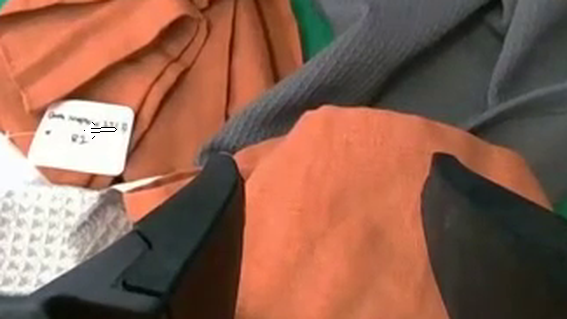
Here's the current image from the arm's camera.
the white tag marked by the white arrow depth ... 28.5 centimetres
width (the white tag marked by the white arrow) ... 5.0 centimetres
